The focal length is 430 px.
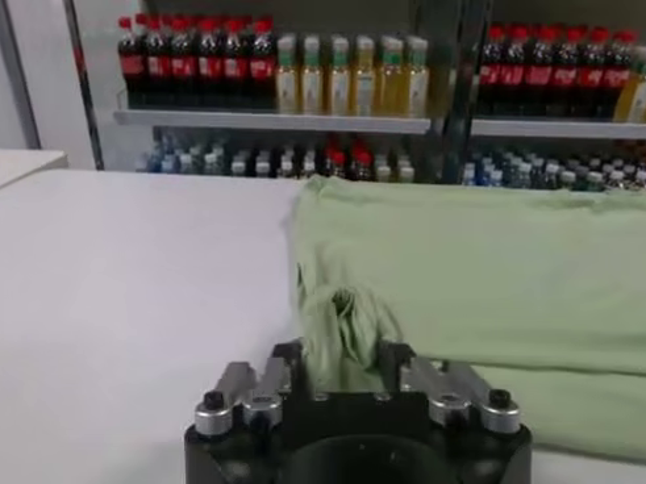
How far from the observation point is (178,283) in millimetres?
287

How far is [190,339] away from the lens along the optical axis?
0.237 metres

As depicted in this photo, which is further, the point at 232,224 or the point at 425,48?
the point at 425,48

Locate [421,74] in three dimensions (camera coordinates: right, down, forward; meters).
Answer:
(0.274, -0.465, 1.201)

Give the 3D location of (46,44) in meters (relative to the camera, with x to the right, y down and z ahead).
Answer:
(-1.132, -0.810, 1.751)

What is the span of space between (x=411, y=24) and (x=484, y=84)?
1.304 feet

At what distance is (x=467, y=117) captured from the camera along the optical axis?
1.133m

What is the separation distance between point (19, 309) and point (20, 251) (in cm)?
8.4

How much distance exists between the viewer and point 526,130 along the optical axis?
1.222 meters

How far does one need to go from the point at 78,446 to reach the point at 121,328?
79 mm

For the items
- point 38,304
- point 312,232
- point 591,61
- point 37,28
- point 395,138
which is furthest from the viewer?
point 37,28

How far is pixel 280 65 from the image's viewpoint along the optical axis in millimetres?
1202

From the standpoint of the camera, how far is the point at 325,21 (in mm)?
1424

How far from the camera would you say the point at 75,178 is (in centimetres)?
46.7

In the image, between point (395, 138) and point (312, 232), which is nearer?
point (312, 232)

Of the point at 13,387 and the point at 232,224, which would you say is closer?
the point at 13,387

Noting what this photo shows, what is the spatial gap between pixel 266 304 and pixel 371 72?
3.543 ft

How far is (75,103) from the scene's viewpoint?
1.856 meters

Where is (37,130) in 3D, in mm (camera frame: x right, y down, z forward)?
(-1271, -494, 1901)

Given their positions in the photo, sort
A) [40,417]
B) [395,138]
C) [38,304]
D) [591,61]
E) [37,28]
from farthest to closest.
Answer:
[37,28]
[395,138]
[591,61]
[38,304]
[40,417]

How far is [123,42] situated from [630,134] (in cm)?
144.5

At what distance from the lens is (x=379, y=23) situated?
1.432 m

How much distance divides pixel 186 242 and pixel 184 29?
1.056 metres
